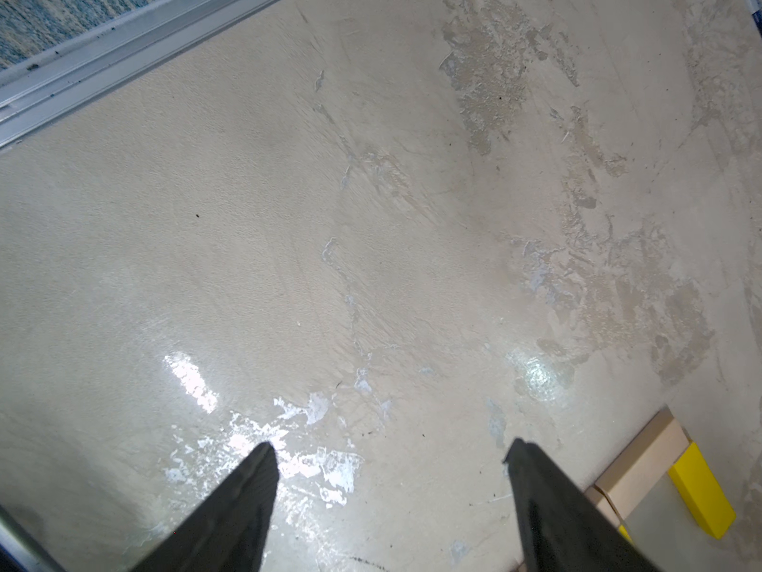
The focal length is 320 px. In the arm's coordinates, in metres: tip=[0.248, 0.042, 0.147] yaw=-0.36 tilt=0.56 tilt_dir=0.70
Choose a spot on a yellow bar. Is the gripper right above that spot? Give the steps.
Yellow bar: pixel (690, 473)
Where the gripper would land: (348, 358)
Error right in the picture ≈ 0.296 m
Error up in the picture ≈ -0.110 m
Picture right, in the arm's axes = (cos(yaw), sin(yaw)) = (cos(-0.36), sin(-0.36)) = (0.936, -0.352)
Picture up, in the arm's axes = (-sin(yaw), cos(yaw)) = (0.352, 0.936)
Move = error right × picture right + error up × picture up = 0.296 × (0.936, -0.352) + (-0.110) × (0.352, 0.936) = (0.238, -0.207) m
New position = tip + move = (0.248, 0.042) + (0.238, -0.207) = (0.486, -0.165) m
Length of the move = √(0.238² + (-0.207)²) = 0.315 m
Lined up (within 0.02 m)? 0.315 ≥ 0.02, so no
